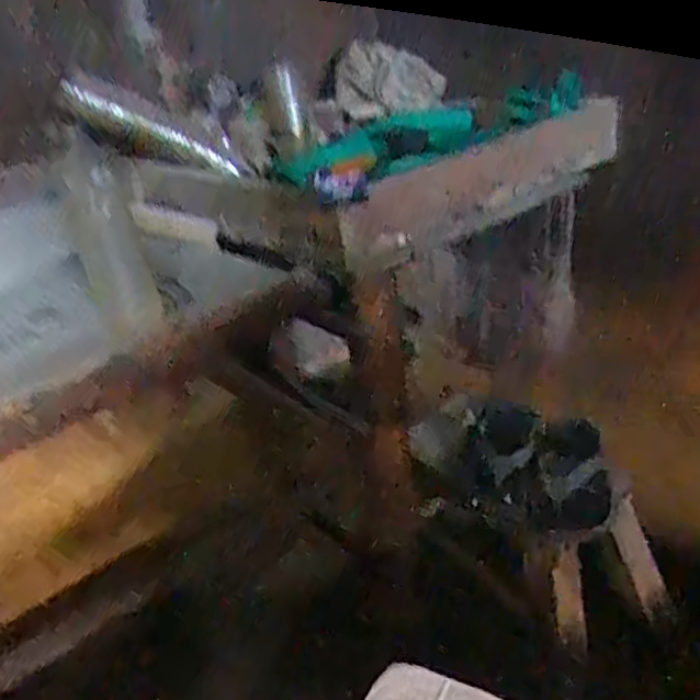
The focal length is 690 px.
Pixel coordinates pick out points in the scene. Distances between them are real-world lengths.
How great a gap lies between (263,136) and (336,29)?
7.77 inches

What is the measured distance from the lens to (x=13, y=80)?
3.168ft

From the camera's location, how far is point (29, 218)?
1.065m

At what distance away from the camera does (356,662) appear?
127.2cm

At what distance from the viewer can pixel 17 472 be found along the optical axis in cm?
125.9

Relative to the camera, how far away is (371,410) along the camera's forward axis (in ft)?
4.006

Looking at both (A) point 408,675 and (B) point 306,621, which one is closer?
(A) point 408,675

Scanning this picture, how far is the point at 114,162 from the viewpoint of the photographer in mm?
1036

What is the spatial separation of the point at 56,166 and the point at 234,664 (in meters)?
0.931

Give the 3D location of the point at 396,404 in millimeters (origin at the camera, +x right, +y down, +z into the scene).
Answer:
(79, 92, 1173)

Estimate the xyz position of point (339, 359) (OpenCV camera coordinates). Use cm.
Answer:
(-1.7, 1.5, 111.9)

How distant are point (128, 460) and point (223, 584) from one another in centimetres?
29.3

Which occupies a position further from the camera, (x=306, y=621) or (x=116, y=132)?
(x=306, y=621)

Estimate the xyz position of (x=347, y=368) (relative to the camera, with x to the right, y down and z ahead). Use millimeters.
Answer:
(-4, 30, 1135)

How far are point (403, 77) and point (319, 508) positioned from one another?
0.751m

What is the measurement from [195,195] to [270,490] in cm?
56.1

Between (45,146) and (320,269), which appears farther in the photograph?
(45,146)

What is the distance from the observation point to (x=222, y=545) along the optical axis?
1.317 meters

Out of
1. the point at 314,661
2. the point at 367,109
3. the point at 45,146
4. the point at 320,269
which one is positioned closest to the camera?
the point at 320,269

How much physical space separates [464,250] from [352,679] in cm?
80.5

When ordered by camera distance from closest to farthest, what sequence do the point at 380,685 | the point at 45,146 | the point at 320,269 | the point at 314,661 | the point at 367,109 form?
1. the point at 380,685
2. the point at 320,269
3. the point at 45,146
4. the point at 367,109
5. the point at 314,661

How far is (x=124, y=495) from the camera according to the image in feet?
4.384

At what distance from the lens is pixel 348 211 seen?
75.8 cm
